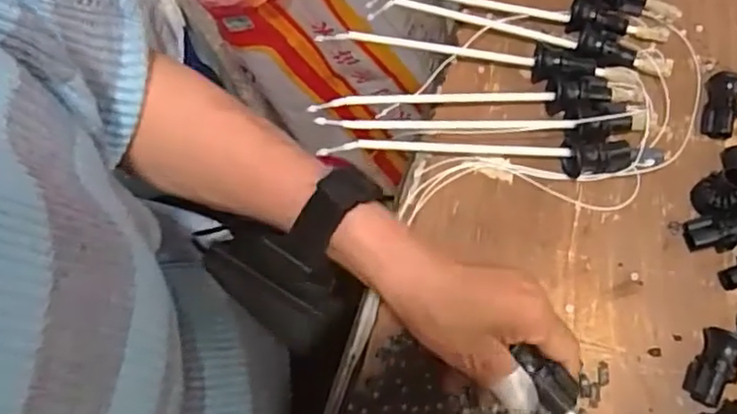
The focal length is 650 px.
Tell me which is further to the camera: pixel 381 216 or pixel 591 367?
pixel 591 367

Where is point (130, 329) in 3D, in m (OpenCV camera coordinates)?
(-0.085, 0.044, 0.268)

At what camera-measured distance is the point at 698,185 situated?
43.4 centimetres

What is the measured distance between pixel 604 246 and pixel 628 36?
171 mm

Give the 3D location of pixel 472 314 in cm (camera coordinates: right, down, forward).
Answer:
(5.4, 5.5, 33.2)

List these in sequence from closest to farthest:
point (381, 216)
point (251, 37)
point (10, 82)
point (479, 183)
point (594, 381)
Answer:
point (10, 82) < point (381, 216) < point (594, 381) < point (479, 183) < point (251, 37)

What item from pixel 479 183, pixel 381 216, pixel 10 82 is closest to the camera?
pixel 10 82

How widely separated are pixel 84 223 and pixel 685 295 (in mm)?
362

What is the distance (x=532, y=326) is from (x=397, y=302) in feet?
0.23

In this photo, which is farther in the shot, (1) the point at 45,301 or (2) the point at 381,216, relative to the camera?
(2) the point at 381,216

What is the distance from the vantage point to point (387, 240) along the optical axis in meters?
0.34

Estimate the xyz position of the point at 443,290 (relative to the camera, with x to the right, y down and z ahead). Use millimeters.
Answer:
(40, 42, 334)

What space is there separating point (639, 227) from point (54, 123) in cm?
35.5

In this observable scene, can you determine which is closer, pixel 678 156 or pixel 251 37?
pixel 678 156

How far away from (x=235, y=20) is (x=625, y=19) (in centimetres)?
44.3

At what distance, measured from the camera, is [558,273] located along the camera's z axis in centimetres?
43.6

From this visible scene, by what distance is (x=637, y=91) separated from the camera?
0.46 m

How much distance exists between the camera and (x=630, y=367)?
0.41m

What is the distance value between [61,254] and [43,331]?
2.5 centimetres

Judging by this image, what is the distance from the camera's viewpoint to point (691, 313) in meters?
0.42

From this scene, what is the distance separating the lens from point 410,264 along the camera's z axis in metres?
0.34

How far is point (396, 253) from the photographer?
0.34m

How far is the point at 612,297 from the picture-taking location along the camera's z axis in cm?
42.5
